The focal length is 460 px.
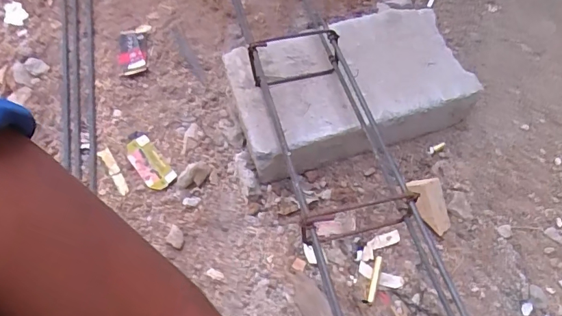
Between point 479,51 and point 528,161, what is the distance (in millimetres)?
192

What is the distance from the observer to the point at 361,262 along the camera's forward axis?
0.564m

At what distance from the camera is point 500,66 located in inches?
26.49

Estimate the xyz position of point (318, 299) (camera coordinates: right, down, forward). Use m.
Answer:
(0.044, 0.164, 0.529)

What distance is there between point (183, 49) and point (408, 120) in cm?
39.8

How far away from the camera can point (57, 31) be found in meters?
0.833

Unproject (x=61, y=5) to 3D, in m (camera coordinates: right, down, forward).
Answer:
(-0.402, -0.280, 0.874)

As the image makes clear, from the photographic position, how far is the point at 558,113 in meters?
0.628

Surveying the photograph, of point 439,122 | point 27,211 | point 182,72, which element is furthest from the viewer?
point 182,72

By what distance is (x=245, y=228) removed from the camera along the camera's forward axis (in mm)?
604

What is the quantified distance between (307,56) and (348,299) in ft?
1.062

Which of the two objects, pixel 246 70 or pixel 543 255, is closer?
pixel 543 255

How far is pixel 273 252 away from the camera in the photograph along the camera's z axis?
58.5 centimetres

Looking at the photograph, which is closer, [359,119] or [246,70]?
[359,119]

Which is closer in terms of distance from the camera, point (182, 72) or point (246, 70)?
point (246, 70)

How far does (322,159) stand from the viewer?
0.620 m

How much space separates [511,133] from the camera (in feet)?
2.040

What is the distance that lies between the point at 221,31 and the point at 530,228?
563 mm

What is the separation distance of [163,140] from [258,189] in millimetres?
174

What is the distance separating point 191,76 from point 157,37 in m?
0.107

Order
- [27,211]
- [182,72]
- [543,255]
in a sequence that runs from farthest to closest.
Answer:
[182,72], [543,255], [27,211]

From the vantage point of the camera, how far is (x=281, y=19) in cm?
76.7

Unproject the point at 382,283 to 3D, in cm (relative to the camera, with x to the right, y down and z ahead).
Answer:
(12.4, 15.2, 54.8)
